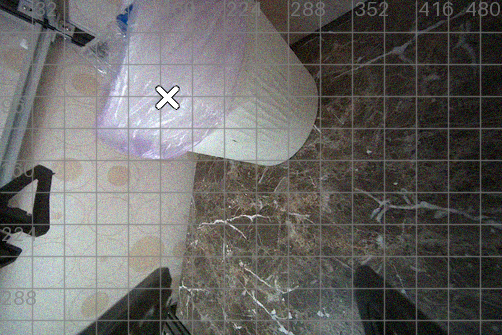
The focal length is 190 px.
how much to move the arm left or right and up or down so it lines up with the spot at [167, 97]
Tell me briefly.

8.9 cm to the left and 6.3 cm up.

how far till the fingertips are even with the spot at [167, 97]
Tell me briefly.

13.0 cm more.

